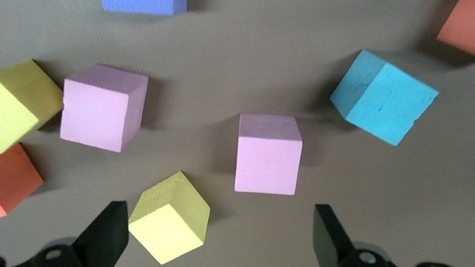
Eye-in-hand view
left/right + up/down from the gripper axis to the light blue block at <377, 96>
Move 13.1 cm right and 5.5 cm up.
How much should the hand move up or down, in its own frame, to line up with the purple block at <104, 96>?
Move 5.5 cm up.
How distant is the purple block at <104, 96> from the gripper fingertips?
Looks like 17.8 cm.
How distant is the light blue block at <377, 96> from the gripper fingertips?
Looks like 18.7 cm.
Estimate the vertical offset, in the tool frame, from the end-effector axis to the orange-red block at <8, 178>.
You'd move 3.9 cm down.
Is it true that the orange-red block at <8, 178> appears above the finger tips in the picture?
Yes.
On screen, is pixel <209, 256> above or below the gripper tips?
Pixel <209, 256> appears below the gripper tips in the image.
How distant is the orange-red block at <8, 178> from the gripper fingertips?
Looks like 30.5 cm.
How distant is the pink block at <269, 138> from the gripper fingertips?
Looks like 13.8 cm.
